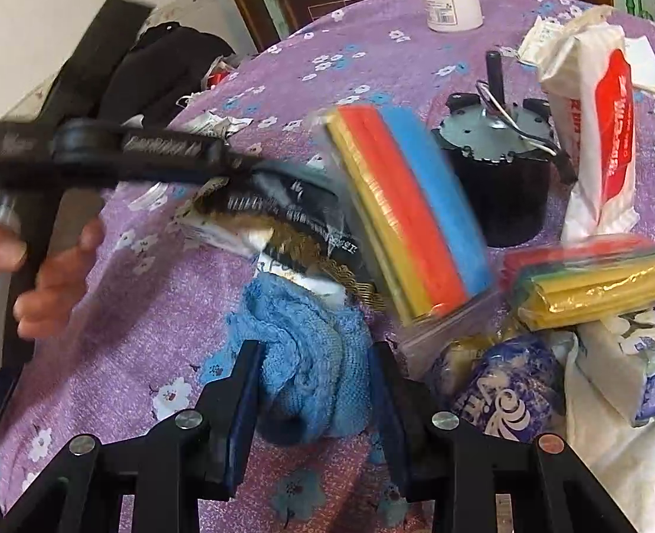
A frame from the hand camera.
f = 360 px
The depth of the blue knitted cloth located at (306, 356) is 10.5 centimetres.
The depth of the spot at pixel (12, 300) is 13.5 centimetres.
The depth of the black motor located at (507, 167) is 13.7 centimetres.
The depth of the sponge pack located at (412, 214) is 12.3 centimetres.
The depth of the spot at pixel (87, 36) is 12.3 centimetres.
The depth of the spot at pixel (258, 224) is 17.7 centimetres.
